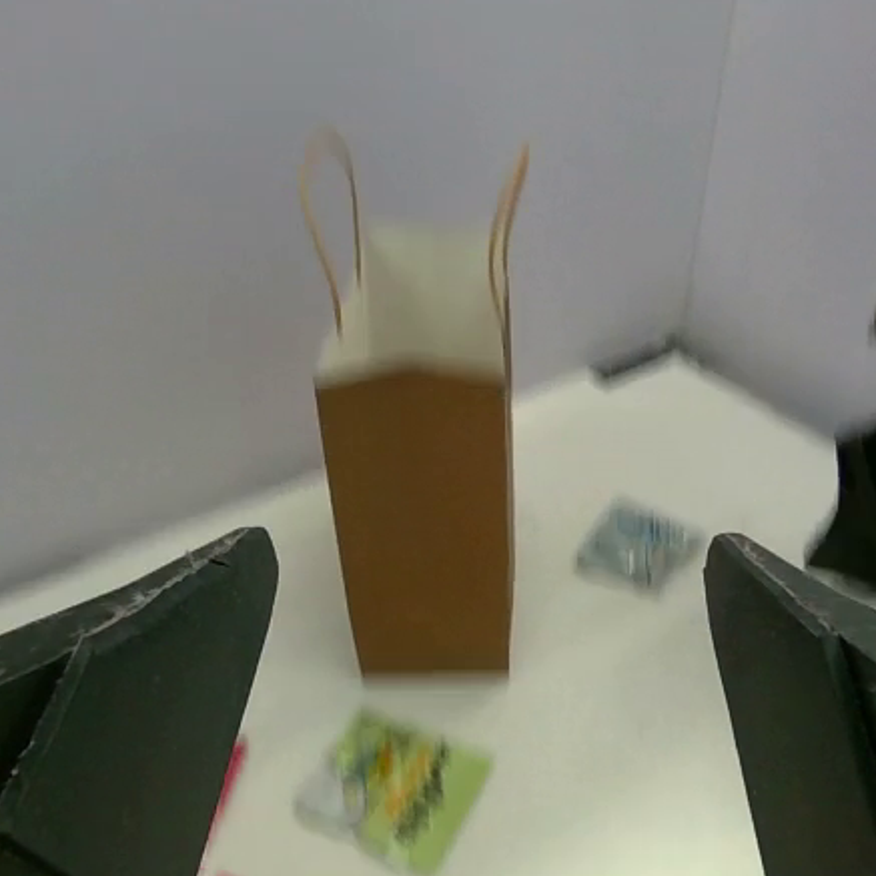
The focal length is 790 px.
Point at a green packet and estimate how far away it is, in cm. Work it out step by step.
Location: (393, 788)
Endpoints: (327, 756), (462, 821)
Size in the image = sqrt((462 - 327)**2 + (821 - 756)**2) = 150 px
Actual size ~ 10.1 cm
Depth = focal length * actual size / size in the image = 790 * 10.1 / 150 = 53.2 cm
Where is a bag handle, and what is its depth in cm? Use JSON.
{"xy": [325, 141], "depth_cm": 63.2}
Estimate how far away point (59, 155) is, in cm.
52.7
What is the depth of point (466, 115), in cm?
69.3
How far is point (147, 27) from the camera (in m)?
0.521
